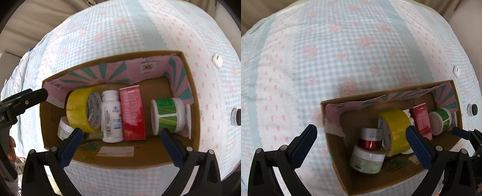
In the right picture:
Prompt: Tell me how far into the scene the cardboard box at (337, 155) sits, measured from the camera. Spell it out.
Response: Fifteen centimetres.

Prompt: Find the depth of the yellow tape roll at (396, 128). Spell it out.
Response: Seventeen centimetres.

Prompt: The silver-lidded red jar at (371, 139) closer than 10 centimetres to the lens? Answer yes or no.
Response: No.

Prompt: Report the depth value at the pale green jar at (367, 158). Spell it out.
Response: Sixteen centimetres.

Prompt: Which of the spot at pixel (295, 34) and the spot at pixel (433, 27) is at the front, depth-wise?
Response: The spot at pixel (295, 34).

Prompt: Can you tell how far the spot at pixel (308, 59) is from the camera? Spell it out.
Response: Twenty-five centimetres.

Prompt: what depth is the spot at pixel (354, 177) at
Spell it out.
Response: Eighteen centimetres.

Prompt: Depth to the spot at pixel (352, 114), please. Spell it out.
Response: Twenty-three centimetres.

